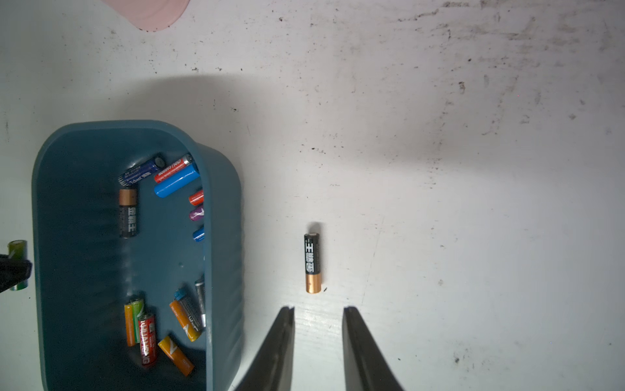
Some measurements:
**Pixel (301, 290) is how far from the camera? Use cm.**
Roughly 20.7 cm.

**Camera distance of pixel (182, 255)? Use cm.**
Roughly 22.6 cm.

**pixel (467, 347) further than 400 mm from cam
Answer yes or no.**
No.

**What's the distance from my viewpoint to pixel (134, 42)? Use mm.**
Roughly 227 mm.

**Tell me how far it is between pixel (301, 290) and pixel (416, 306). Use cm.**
Roughly 10.1 cm.

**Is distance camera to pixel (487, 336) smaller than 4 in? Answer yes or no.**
No.

